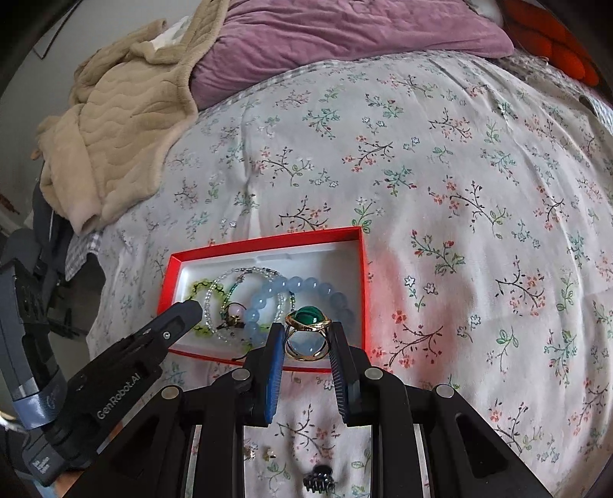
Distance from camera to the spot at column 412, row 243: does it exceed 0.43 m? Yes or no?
No.
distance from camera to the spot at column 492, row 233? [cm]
About 15.9 cm.
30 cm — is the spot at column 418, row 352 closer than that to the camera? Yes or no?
Yes.
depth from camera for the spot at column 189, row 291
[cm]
About 20.2 cm.
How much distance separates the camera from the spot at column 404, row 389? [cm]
About 6.8 cm.
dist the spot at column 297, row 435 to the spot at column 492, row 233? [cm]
About 23.6 cm.
